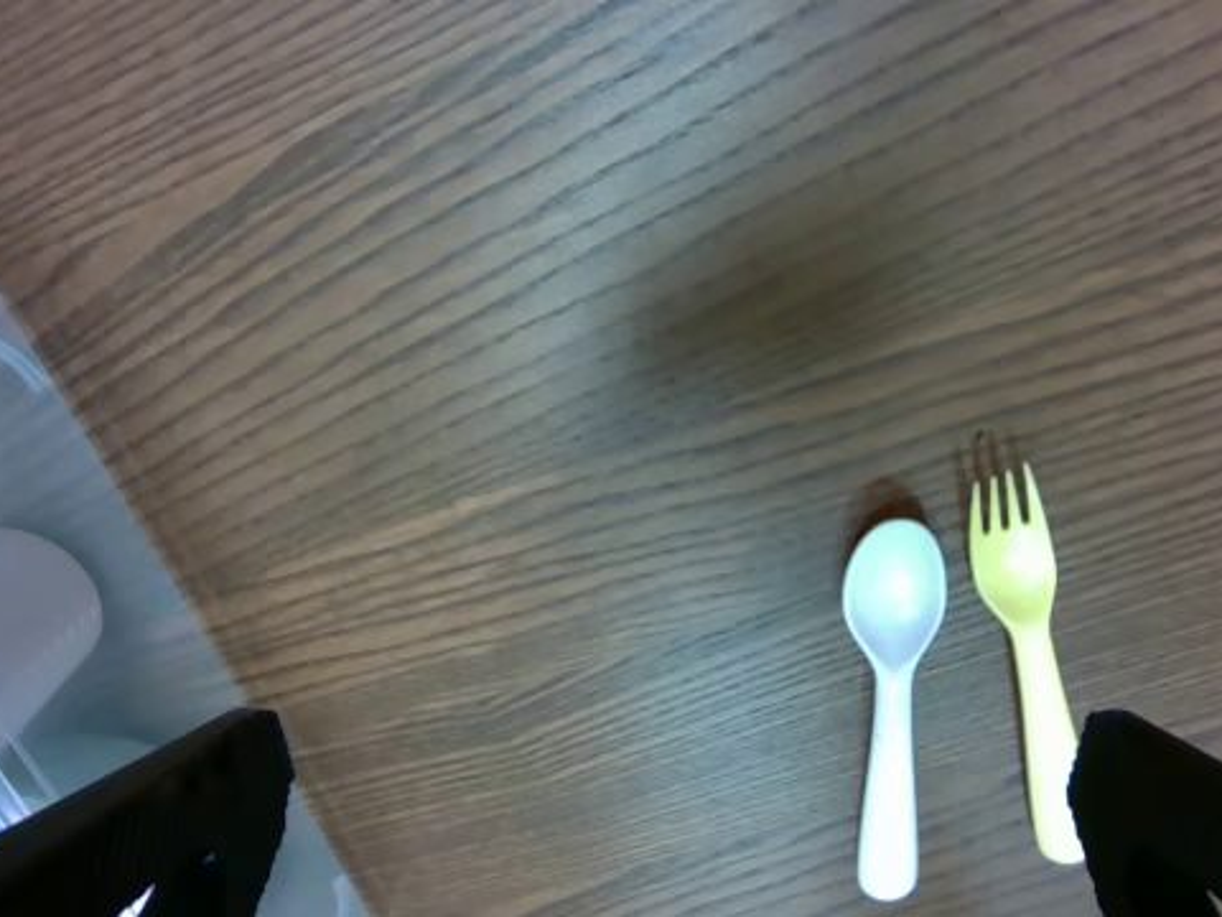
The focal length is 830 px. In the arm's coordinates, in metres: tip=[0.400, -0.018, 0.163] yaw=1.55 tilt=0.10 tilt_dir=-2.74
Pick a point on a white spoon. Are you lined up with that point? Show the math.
White spoon: pixel (897, 564)
Spot straight below the gripper: (692, 385)
Gap right in the picture ≈ 0.065 m
Gap up in the picture ≈ -0.053 m
Picture right, in the arm's axes = (cos(yaw), sin(yaw)) = (cos(1.55), sin(1.55)) = (0.021, 1.000)
Picture up, in the arm's axes = (-sin(yaw), cos(yaw)) = (-1.000, 0.021)
Move = gap right × picture right + gap up × picture up = 0.065 × (0.021, 1.000) + (-0.053) × (-1.000, 0.021) = (0.054, 0.064) m
Goal = tip + move = (0.400, -0.018) + (0.054, 0.064) = (0.454, 0.046) m
Length of the move = √(0.054² + 0.064²) = 0.084 m
Lined up (within 0.02 m)? 0.084 ≥ 0.02, so no
